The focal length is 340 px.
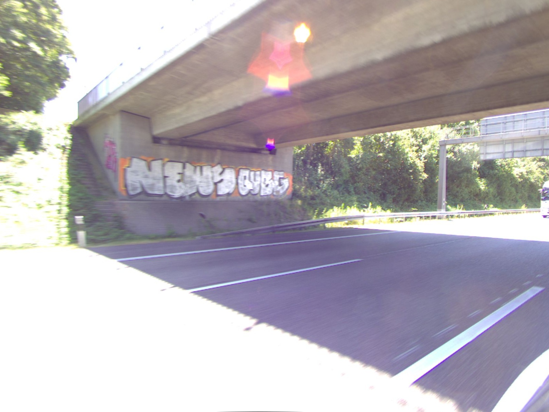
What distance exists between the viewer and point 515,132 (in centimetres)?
2894

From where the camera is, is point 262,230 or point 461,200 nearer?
point 262,230

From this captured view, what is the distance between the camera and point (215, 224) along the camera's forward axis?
734 inches

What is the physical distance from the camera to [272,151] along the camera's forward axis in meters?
26.2

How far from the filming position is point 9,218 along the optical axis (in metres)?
12.1

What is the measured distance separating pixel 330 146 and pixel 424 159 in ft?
31.1

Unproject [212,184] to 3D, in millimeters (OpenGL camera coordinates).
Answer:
(-4061, 1322, -22156)

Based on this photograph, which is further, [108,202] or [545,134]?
[545,134]

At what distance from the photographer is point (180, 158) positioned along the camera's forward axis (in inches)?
810

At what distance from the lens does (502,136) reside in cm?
2964

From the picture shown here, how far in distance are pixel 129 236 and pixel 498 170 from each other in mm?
56702

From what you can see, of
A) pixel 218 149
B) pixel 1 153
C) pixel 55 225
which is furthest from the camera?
pixel 218 149

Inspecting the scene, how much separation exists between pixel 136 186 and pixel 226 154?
21.3 feet

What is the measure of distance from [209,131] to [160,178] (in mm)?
4621

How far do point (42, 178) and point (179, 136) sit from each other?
24.8 ft

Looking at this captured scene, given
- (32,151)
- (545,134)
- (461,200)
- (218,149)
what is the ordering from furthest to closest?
(461,200), (545,134), (218,149), (32,151)

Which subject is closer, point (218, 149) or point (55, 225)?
point (55, 225)

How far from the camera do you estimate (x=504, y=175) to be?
5524 cm

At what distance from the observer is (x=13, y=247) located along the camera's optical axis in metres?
11.2

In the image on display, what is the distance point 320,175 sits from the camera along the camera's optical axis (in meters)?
32.0

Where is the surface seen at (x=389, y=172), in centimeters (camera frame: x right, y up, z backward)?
(1130, 318, -3409)

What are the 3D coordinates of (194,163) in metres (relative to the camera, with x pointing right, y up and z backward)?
(-5.02, 2.53, -21.20)

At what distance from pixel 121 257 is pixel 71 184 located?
33.5 ft
